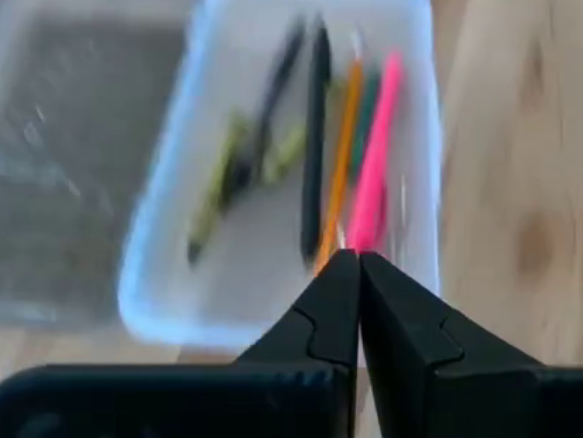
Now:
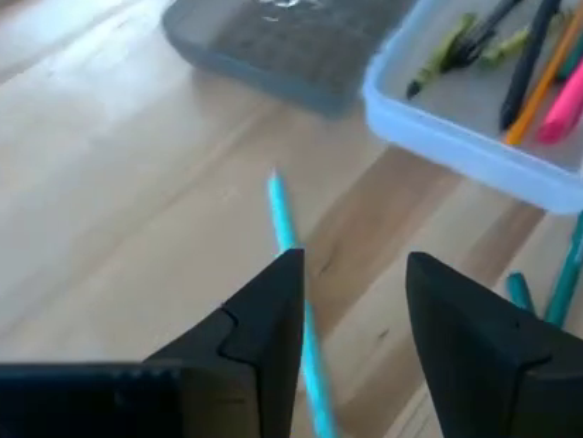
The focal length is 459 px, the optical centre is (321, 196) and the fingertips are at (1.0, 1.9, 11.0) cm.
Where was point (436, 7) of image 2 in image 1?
[194, 126]
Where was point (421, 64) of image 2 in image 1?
[195, 208]
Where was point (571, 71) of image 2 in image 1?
[362, 155]
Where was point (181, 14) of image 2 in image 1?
out of view
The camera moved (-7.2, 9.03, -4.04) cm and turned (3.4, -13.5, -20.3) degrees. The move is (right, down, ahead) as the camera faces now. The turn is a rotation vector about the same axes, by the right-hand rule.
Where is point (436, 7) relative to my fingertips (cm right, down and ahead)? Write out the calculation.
Same point in image 1: (194, 126)
Lens distortion: small
Without the rotation = (194, 126) rotated by (-3.4, 13.5, 20.3) degrees = (330, 135)
Parallax in y = 135 - 7 = 128 px
Pixels from centre = 135 - 196 = -61 px
Depth = (focal length * move down - pixels from centre * move ahead) / parallax = (459 * 9.03 - (-61) * (-4.04)) / 128 = (4144.77 - 246.44) / 128 = 3898.33 / 128 = 30.5 cm
Right of the camera = (x - centre x) * depth / focal length = (436 - 321) * 30.5 / 459 = 7.6 cm
Down from the camera = (y - centre y) * depth / focal length = (7 - 196) * 30.5 / 459 = -12.6 cm
Offset = (right, down, depth) - fingertips = (7.6, -12.6, 30.5) - (1.0, 1.9, 11.0) = (6.6, -14.5, 19.5) cm
Would the fingertips close on that exact spot? no
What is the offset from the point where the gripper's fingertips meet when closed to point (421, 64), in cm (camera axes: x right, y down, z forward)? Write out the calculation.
Same point in image 1: (195, 208)
Lens distortion: small
Without the rotation = (195, 208) rotated by (-3.4, 13.5, 20.3) degrees = (303, 210)
Parallax in y = 210 - 64 = 146 px
Pixels from centre = 210 - 196 = 14 px
Depth = (focal length * move down - pixels from centre * move ahead) / parallax = (459 * 9.03 - 14 * (-4.04)) / 146 = (4144.77 - (-56.56)) / 146 = 4201.33 / 146 = 28.8 cm
Right of the camera = (x - centre x) * depth / focal length = (421 - 321) * 28.8 / 459 = 6.3 cm
Down from the camera = (y - centre y) * depth / focal length = (64 - 196) * 28.8 / 459 = -8.3 cm
Offset = (right, down, depth) - fingertips = (6.3, -8.3, 28.8) - (1.0, 1.9, 11.0) = (5.3, -10.2, 17.8) cm
Would the fingertips close on that exact spot? no
